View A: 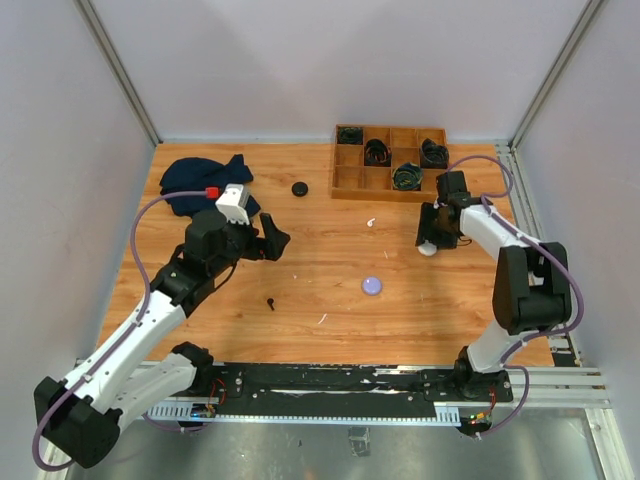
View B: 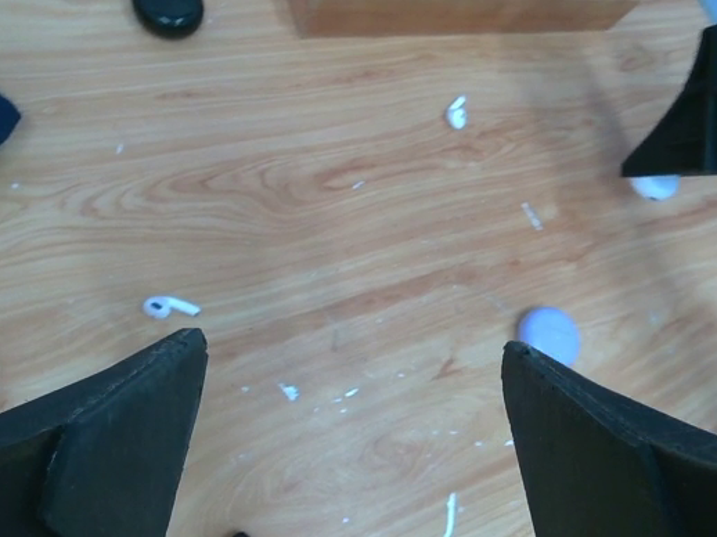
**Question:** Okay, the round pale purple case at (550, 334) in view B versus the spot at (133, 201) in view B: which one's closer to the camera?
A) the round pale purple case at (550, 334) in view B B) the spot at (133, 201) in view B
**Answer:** B

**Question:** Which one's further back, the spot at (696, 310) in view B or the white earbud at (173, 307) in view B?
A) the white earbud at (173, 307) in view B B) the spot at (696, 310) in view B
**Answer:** B

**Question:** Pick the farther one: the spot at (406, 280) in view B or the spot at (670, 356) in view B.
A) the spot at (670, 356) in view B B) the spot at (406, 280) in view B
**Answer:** A

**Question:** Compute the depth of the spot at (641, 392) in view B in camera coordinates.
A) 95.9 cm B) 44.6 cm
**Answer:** B

